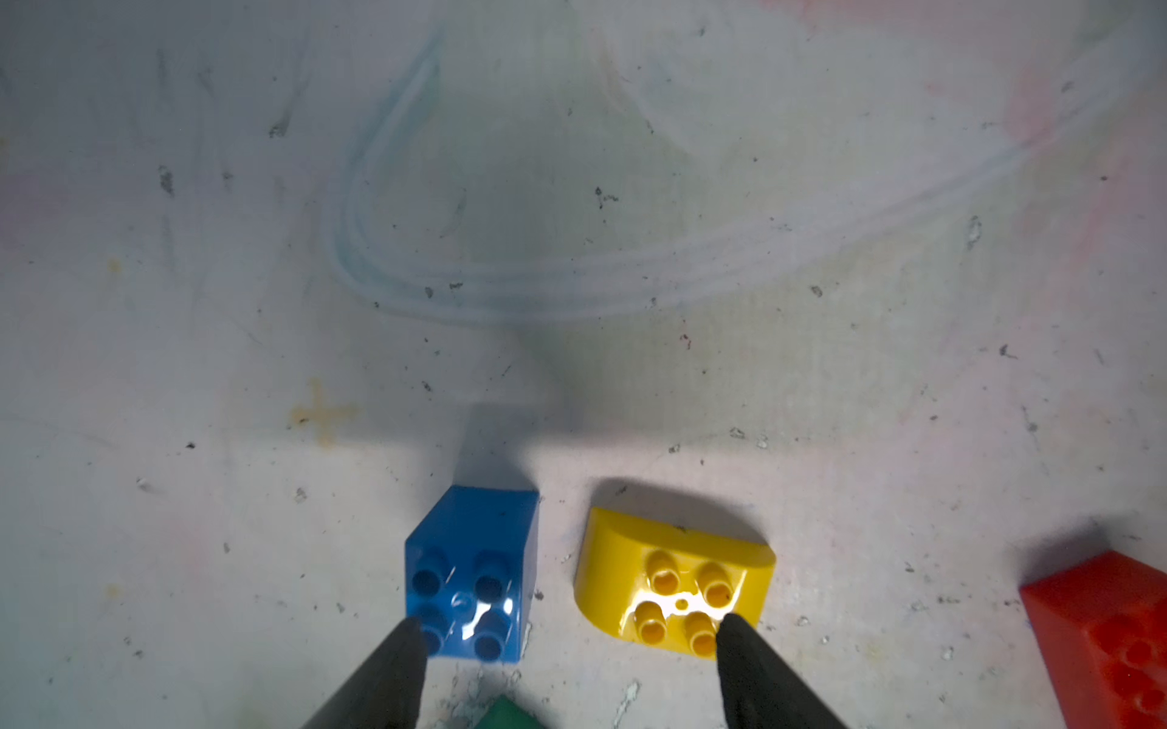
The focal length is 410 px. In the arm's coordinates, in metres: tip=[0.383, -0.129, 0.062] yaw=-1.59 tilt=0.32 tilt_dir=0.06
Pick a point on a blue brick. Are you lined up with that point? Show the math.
Blue brick: pixel (471, 542)
Going straight down, the gripper lands at: (575, 517)
Gap right in the image ≈ -0.027 m
Gap up in the image ≈ 0.007 m, ignoring height (the point only appears below the landing spot because of the viewpoint)
Image right, in the arm's axes = (cos(yaw), sin(yaw)) = (cos(-1.59), sin(-1.59)) = (-0.019, -1.000)
Image up, in the arm's axes = (-sin(yaw), cos(yaw)) = (1.000, -0.019)
Move = gap right × image right + gap up × image up = -0.027 × (-0.019, -1.000) + 0.007 × (1.000, -0.019) = (0.008, 0.027) m
New position = tip + move = (0.383, -0.129) + (0.008, 0.027) = (0.391, -0.102) m
Distance to move = √(0.008² + 0.027²) = 0.028 m
Lined up (within 0.02 m)? 0.028 ≥ 0.02, so no
